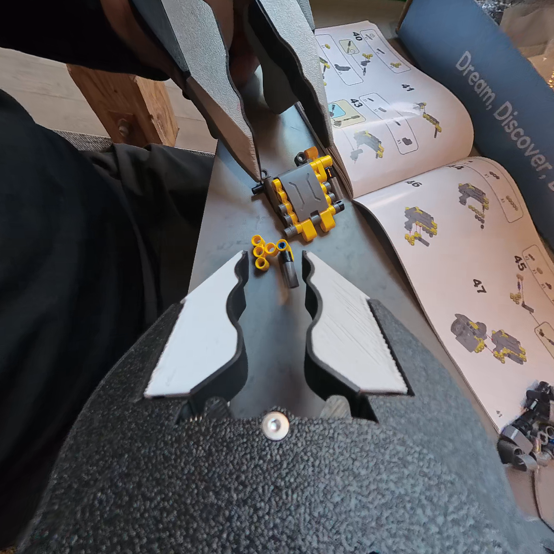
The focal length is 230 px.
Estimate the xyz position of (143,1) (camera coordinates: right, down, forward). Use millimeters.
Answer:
(-67, -138, 116)

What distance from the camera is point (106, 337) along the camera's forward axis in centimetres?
18.6

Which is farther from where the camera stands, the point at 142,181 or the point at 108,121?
the point at 108,121

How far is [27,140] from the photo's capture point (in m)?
0.157

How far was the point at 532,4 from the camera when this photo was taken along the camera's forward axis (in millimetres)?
187

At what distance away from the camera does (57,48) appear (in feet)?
0.686

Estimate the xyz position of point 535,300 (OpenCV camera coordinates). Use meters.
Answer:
(0.198, 0.018, 0.178)

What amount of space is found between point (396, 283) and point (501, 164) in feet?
0.507

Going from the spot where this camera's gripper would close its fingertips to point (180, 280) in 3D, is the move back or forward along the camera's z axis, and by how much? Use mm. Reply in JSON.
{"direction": "forward", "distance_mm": 112}

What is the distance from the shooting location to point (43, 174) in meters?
0.157

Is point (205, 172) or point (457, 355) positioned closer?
point (457, 355)

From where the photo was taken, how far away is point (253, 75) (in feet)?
0.685

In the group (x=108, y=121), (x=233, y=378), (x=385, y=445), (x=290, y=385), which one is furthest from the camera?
(x=108, y=121)

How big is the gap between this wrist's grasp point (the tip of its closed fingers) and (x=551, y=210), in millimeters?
225

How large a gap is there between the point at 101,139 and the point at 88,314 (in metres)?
1.106

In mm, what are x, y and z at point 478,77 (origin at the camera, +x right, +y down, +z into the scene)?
(170, -168, 196)

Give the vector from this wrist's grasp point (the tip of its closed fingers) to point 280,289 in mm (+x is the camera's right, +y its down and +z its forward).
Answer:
(3, 23, 5)

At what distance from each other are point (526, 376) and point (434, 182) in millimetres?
153

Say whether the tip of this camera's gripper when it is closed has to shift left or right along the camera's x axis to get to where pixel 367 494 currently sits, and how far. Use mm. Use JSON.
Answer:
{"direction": "right", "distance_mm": 17}

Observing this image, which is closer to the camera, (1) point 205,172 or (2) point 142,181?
(2) point 142,181

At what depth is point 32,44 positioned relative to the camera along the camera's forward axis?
206 millimetres

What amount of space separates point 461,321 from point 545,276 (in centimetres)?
9.0

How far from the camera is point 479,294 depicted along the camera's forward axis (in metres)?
0.172

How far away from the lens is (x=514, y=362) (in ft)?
0.532

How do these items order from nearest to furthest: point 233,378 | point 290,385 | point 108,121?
point 233,378
point 290,385
point 108,121

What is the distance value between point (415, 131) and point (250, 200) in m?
0.147

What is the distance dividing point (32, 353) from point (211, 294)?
0.126 metres
